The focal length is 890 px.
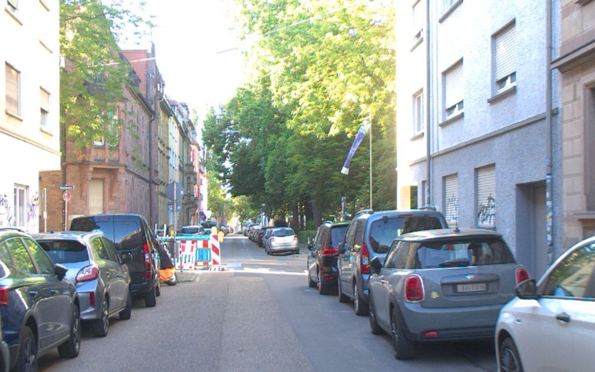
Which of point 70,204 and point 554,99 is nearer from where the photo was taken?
point 554,99

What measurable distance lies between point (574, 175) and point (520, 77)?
11.5 feet

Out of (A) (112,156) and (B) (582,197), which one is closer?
(B) (582,197)

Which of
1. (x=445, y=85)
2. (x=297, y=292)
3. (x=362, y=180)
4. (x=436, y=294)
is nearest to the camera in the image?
(x=436, y=294)

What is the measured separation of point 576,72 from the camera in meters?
15.3

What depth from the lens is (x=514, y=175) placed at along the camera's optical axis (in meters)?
18.6

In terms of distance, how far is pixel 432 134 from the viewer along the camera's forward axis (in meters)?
26.1

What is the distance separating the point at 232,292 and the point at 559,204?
7.80m

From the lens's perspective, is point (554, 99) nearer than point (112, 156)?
Yes

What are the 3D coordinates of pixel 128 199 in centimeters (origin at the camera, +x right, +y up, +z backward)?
(-991, -76, -5149)

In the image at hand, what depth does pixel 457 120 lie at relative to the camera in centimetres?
2341

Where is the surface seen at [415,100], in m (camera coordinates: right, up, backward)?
(3.84, 2.64, -29.20)

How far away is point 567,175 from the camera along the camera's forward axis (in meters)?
15.6

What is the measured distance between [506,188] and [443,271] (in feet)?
30.4

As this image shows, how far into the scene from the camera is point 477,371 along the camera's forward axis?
369 inches

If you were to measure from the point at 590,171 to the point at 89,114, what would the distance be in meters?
29.0

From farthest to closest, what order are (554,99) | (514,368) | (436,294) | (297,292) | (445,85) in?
(445,85), (297,292), (554,99), (436,294), (514,368)

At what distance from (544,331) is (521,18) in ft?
40.7

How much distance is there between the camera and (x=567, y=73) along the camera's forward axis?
1566 centimetres

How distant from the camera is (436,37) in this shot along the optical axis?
2564 centimetres

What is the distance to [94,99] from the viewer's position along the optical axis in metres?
43.1

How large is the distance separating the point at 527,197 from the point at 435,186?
765 centimetres

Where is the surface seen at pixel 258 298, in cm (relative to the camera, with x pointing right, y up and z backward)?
(-83, -229, -1880)
